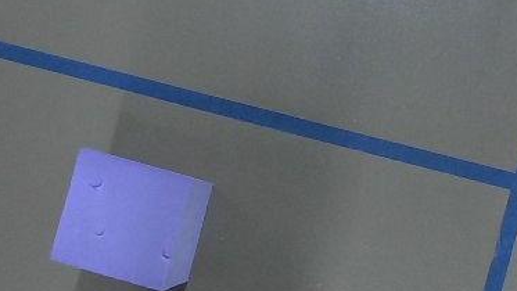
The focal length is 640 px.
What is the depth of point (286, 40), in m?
0.384
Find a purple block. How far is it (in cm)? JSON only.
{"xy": [130, 225], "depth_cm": 32.5}
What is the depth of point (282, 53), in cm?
38.4
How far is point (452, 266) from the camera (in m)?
0.375
